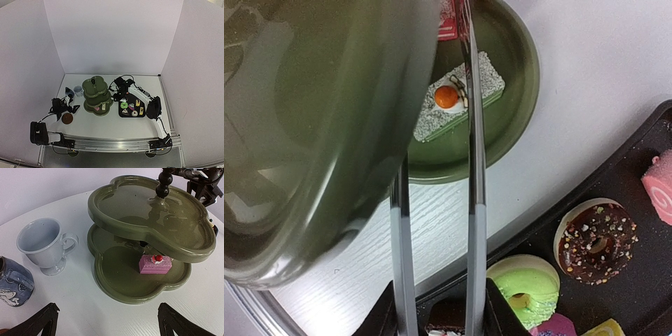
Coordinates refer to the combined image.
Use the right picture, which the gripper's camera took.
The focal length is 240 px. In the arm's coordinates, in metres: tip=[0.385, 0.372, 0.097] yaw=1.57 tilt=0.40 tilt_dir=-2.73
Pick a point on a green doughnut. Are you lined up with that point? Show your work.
Green doughnut: at (528, 272)
Where the gripper would land: (462, 221)
Gap right in the picture ≈ 0.052 m
Gap up in the picture ≈ -0.031 m
Picture right, in the arm's axes = (cos(yaw), sin(yaw)) = (cos(1.57), sin(1.57)) = (0.001, 1.000)
Picture up, in the arm's axes = (-sin(yaw), cos(yaw)) = (-1.000, 0.001)
Move = gap right × picture right + gap up × picture up = 0.052 × (0.001, 1.000) + (-0.031) × (-1.000, 0.001) = (0.031, 0.052) m
Goal = tip + move = (0.385, 0.372) + (0.031, 0.052) = (0.416, 0.424) m
Length of the move = √(0.031² + 0.052²) = 0.061 m
Lined up (within 0.02 m)? 0.061 ≥ 0.02, so no
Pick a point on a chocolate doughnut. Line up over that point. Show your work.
Chocolate doughnut: at (577, 245)
Where the gripper would land: (462, 221)
Gap right in the picture ≈ 0.085 m
Gap up in the picture ≈ -0.009 m
Picture right, in the arm's axes = (cos(yaw), sin(yaw)) = (cos(1.57), sin(1.57)) = (0.001, 1.000)
Picture up, in the arm's axes = (-sin(yaw), cos(yaw)) = (-1.000, 0.001)
Move = gap right × picture right + gap up × picture up = 0.085 × (0.001, 1.000) + (-0.009) × (-1.000, 0.001) = (0.009, 0.085) m
Goal = tip + move = (0.385, 0.372) + (0.009, 0.085) = (0.394, 0.457) m
Length of the move = √(0.009² + 0.085²) = 0.085 m
Already lined up (within 0.02 m)? 0.085 ≥ 0.02, so no
